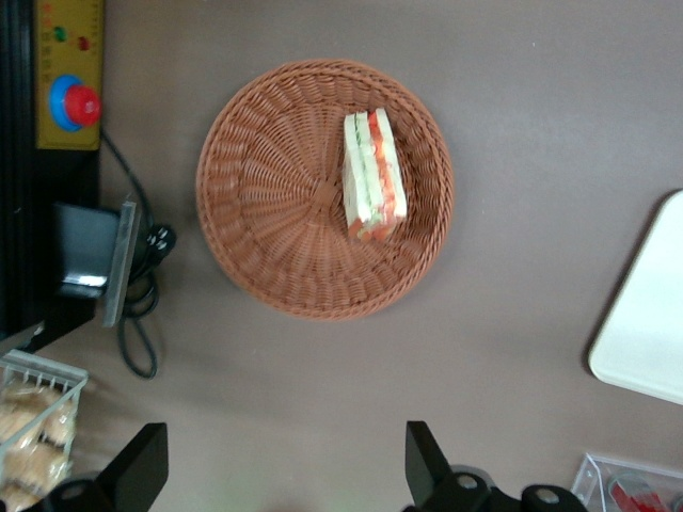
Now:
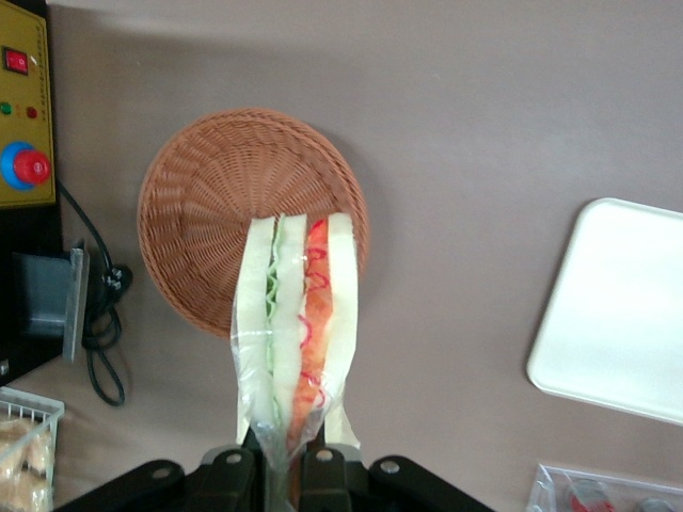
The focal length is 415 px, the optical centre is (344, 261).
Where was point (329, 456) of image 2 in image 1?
on the gripper
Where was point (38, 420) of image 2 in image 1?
[61, 389]
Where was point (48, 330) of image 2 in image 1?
[85, 290]
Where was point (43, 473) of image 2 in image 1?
[60, 445]
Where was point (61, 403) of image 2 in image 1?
[85, 373]
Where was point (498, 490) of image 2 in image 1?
[542, 477]
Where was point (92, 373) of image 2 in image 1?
[122, 342]
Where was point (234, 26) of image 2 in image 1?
out of view
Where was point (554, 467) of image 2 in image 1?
[600, 457]
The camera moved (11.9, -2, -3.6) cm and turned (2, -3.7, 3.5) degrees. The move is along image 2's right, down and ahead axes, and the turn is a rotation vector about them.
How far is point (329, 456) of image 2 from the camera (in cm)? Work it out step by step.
In image 1: it moves with the camera, so can't triangulate
Depth ≈ 11.5 cm
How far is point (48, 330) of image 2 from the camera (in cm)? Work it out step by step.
In image 1: (85, 290)
Lens distortion: small
Corrected for the turn = (85, 290) rotated by (-2, 3.7, -3.5) degrees = (123, 318)
Disparity in x = 123 − 48 = 75 px
Pixels from centre = 123 − 344 = -221 px
Depth = (focal length × move right − pixels from centre × move ahead) / disparity = (415 × 11.9 − (-221) × (-3.6)) / 75 = (4938.5 − 795.6) / 75 = 4142.9 / 75 = 55.2 cm
